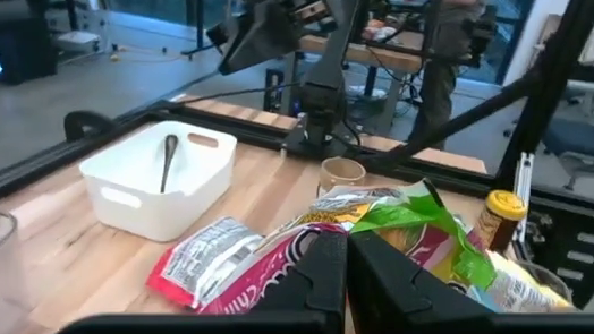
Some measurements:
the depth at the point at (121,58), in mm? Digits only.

4155

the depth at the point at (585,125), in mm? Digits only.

2239

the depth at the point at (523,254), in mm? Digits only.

489

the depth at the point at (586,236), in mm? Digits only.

634

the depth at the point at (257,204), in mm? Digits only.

584

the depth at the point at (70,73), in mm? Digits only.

3562

